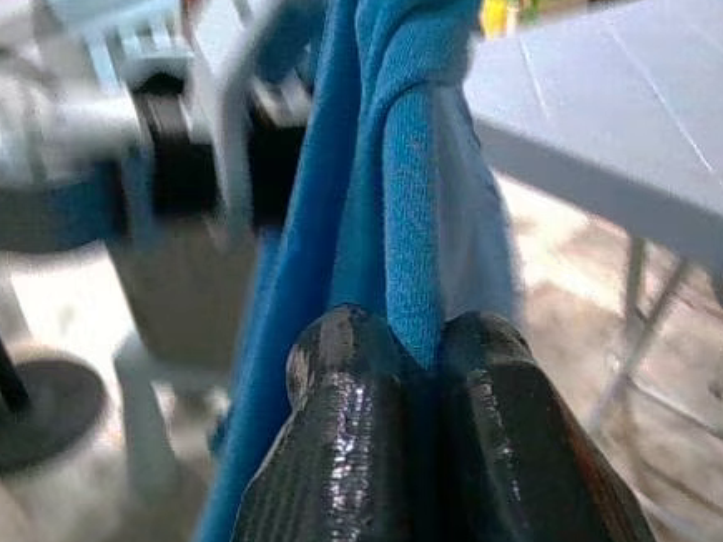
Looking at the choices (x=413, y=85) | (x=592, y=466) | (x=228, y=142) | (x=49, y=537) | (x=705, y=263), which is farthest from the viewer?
(x=49, y=537)

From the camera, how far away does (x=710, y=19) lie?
2.863ft

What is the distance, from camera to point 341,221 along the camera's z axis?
0.124 m

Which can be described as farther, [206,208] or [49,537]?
[49,537]

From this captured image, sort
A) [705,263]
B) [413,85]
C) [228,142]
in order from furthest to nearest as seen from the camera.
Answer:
[705,263], [228,142], [413,85]

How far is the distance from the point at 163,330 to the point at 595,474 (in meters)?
0.863

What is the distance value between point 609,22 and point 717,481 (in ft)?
2.542

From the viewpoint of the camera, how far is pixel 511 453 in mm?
63

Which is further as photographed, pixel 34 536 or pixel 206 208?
pixel 34 536

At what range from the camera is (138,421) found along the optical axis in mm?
1007

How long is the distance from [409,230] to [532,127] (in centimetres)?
46.3

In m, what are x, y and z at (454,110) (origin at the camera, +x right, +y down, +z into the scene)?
(0.016, -0.028, 0.122)

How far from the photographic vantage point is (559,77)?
2.092ft

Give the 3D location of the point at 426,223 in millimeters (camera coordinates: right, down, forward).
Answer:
(9, -7, 100)

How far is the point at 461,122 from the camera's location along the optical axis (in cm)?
12.5

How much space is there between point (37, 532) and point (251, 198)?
98.8cm

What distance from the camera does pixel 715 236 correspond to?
44.2cm

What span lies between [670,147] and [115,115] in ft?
1.394

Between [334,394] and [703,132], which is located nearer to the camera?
[334,394]

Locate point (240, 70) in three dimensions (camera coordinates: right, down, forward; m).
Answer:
(-0.040, -0.066, 0.230)

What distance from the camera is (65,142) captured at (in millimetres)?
239

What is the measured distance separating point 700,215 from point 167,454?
878 mm

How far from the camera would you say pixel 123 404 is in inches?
39.14
